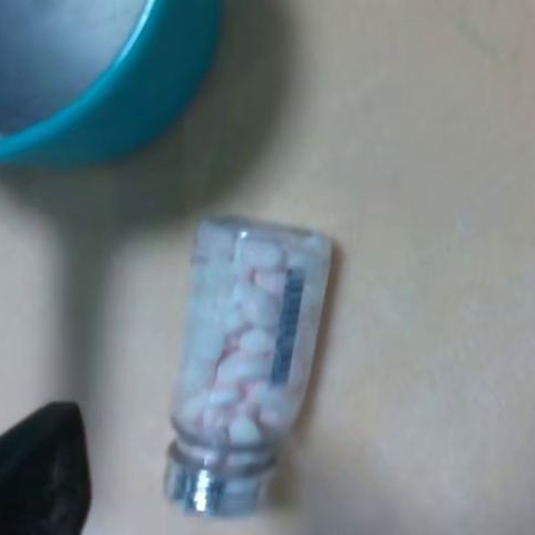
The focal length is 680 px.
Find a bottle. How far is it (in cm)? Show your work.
Position in the image: (259, 273)
Edges: (182, 360), (306, 383)
Apparent size = sqrt((306 - 182)^2 + (383 - 360)^2) = 126 px
Physical size ≈ 3.6 cm
Distance from the camera = focal length * physical size / apparent size = 680 * 3.6 / 126 = 19.4 cm
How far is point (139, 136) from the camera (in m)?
0.189
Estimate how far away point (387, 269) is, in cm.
20.5
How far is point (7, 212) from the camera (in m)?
0.208
